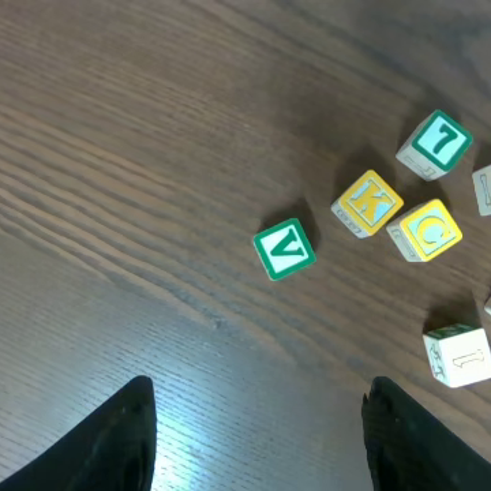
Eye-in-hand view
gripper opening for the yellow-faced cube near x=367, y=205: 3 cm
